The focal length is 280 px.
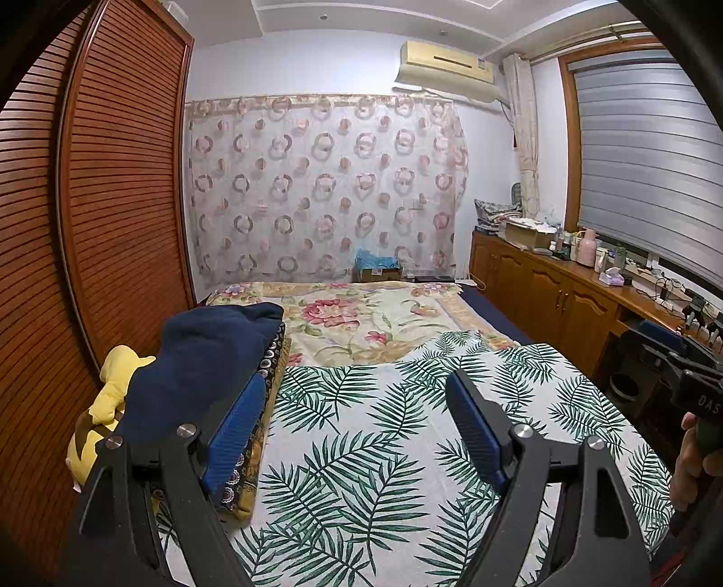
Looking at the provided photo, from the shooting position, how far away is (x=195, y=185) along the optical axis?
5.688ft

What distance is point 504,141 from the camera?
1870 mm

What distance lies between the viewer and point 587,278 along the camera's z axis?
111.3 cm

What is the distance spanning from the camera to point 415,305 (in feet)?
4.333

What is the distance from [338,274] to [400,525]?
80.06 inches

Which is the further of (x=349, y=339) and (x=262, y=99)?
(x=262, y=99)

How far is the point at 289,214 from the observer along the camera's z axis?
6.416ft

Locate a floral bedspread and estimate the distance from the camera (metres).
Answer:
[362, 321], 1.169 metres

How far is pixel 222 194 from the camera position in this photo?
180.9cm

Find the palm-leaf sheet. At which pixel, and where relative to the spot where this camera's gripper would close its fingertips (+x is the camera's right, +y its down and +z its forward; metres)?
(398,434), offset (0.054, 0.122, 0.181)

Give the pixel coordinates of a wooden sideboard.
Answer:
(565, 298)

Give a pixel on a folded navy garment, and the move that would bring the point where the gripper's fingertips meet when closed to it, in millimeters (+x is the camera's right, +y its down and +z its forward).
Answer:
[199, 361], offset (-174, 29, 147)

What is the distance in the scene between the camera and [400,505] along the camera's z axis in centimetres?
22.1

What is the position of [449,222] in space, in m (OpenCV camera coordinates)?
(0.778, -0.666, 2.110)

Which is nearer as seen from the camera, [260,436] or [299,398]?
[260,436]

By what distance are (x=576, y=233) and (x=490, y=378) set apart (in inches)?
68.46

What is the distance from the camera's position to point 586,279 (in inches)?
43.15

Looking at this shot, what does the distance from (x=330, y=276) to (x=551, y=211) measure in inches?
71.74

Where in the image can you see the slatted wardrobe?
(91, 226)

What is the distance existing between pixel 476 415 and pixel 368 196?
207.1cm

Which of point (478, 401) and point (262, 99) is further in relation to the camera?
point (262, 99)

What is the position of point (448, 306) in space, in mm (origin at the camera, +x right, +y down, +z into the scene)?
(465, 7, 1318)

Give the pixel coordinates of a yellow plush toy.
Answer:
(109,398)
